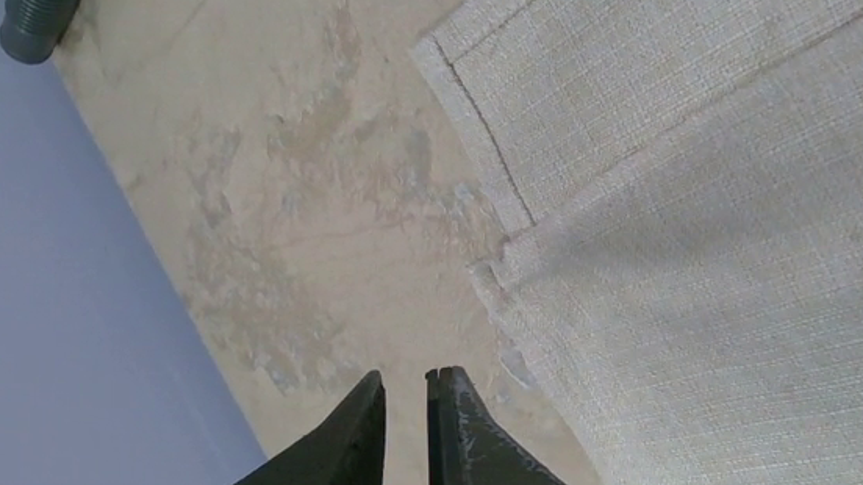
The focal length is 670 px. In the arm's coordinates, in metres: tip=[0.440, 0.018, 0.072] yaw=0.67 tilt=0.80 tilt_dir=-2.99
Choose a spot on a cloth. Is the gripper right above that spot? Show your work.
Cloth: at (766, 82)
Spot straight below the gripper: (554, 290)
Gap right in the image ≈ 0.043 m
Gap up in the image ≈ 0.063 m
Image right, in the arm's axes = (cos(yaw), sin(yaw)) = (cos(0.67), sin(0.67)) = (0.784, 0.621)
Image up, in the arm's axes = (-sin(yaw), cos(yaw)) = (-0.621, 0.784)
Move = gap right × image right + gap up × image up = 0.043 × (0.784, 0.621) + 0.063 × (-0.621, 0.784) = (-0.005, 0.076) m
Target = tip + move = (0.440, 0.018) + (-0.005, 0.076) = (0.435, 0.094) m
Distance to move = √((-0.005)² + 0.076²) = 0.076 m
Lined up (within 0.02 m)? 0.076 ≥ 0.02, so no
